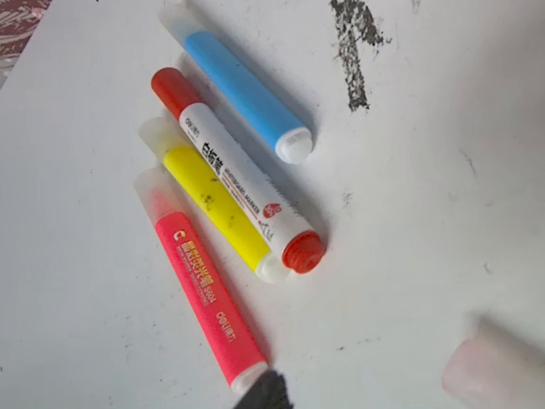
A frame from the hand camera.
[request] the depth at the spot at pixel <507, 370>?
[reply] 13.4 cm.
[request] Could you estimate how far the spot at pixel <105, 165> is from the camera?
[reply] 37.7 cm.
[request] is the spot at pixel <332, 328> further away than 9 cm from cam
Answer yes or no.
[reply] Yes.
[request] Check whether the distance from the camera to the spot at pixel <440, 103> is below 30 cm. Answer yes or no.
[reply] Yes.
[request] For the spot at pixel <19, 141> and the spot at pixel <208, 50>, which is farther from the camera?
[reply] The spot at pixel <19, 141>.
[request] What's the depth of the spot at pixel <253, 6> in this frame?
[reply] 23.3 cm.
